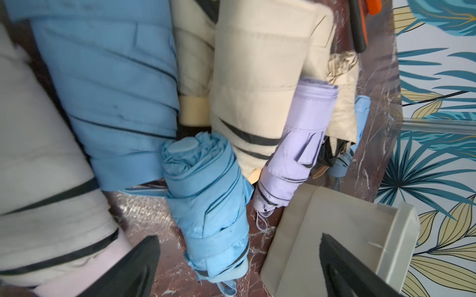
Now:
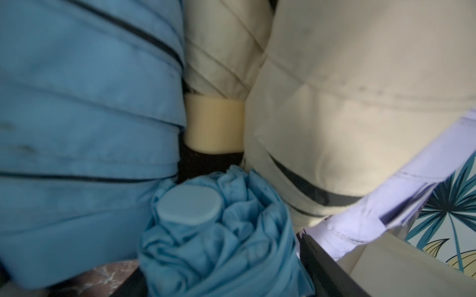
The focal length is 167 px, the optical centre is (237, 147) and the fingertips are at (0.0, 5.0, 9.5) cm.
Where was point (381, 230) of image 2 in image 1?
[298, 166]
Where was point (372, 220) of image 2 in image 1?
[290, 160]
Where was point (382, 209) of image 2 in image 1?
[293, 152]
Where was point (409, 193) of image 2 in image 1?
[304, 141]
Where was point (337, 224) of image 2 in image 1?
[273, 167]
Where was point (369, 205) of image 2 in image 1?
[285, 151]
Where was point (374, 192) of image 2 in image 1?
[285, 142]
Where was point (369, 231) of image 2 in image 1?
[291, 168]
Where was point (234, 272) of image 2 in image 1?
[206, 160]
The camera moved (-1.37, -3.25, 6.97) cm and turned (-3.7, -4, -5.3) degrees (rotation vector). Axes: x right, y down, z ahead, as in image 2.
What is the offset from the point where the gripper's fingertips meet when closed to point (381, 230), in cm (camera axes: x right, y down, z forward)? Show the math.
Same point in image 1: (298, 166)
Lens distortion: small
Without the rotation = (298, 166) rotated by (3.7, 4, 5.3) degrees = (310, 162)
Parallax in x = 310 − 381 = -71 px
Pixels from centre = 310 − 237 = 73 px
Depth = (focal length × move right − pixels from centre × move ahead) ÷ parallax = (167 × (-1.37) − 73 × 6.97) ÷ (-71) = (-228.79 − 508.81) ÷ (-71) = -737.6 ÷ (-71) = 10.4 cm
Right of the camera ≈ 9.0 cm
Down from the camera ≈ 4.8 cm
From the fingertips = (right, down, depth) − fingertips = (9.0, 4.8, 10.4) − (0.0, 5.0, 9.5) = (9.0, -0.2, 0.9) cm
Between the fingers? no
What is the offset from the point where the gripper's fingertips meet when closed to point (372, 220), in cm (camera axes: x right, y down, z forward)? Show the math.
Same point in image 1: (290, 160)
Lens distortion: small
Without the rotation = (290, 160) rotated by (3.7, 4, 5.3) degrees = (302, 155)
Parallax in x = 302 − 372 = -70 px
Pixels from centre = 302 − 237 = 65 px
Depth = (focal length × move right − pixels from centre × move ahead) ÷ parallax = (167 × (-1.37) − 65 × 6.97) ÷ (-70) = (-228.79 − 453.05) ÷ (-70) = -681.84 ÷ (-70) = 9.7 cm
Right of the camera ≈ 7.9 cm
Down from the camera ≈ 4.0 cm
From the fingertips = (right, down, depth) − fingertips = (7.9, 4.0, 9.7) − (0.0, 5.0, 9.5) = (7.9, -1.0, 0.2) cm
Between the fingers? no
